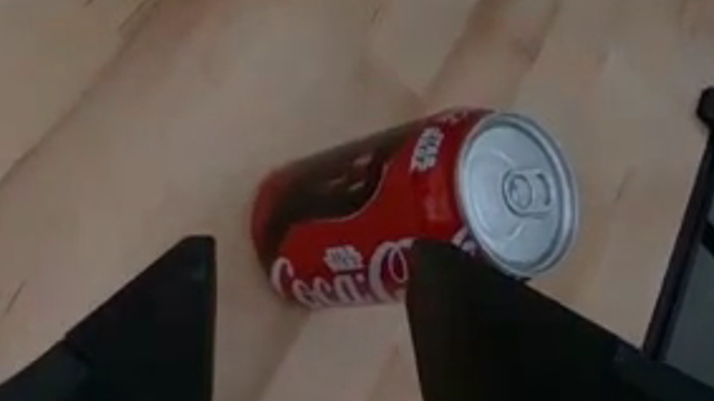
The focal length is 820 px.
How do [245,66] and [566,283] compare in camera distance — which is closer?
[245,66]

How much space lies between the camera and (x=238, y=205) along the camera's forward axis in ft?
1.16

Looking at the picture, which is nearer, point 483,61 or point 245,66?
point 245,66

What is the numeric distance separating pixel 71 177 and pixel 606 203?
324mm

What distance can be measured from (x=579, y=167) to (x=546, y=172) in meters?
0.22

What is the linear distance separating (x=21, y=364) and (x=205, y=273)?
0.23m

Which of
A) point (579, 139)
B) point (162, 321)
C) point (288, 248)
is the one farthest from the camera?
point (579, 139)

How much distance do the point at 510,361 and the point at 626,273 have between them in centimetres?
45.0

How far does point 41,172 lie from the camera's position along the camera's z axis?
301 mm

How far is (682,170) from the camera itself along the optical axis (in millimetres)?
558

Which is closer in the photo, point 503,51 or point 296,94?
point 296,94

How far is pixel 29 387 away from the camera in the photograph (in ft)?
0.21

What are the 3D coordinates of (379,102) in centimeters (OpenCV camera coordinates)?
(1.0, -4.9, 41.0)

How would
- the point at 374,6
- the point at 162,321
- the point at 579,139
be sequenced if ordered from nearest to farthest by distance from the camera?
the point at 162,321, the point at 374,6, the point at 579,139

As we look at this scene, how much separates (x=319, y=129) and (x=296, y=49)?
40mm

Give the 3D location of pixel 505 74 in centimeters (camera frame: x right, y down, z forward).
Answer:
(8.2, -7.2, 47.1)

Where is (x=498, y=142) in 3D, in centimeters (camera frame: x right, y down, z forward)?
(4.5, -2.0, 27.7)

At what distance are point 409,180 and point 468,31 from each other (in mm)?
208

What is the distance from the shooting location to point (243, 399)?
34.0 cm

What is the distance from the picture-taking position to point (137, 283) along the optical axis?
87mm

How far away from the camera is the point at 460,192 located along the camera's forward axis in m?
0.26

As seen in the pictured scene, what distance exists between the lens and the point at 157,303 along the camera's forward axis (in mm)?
81

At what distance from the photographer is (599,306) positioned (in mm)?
486
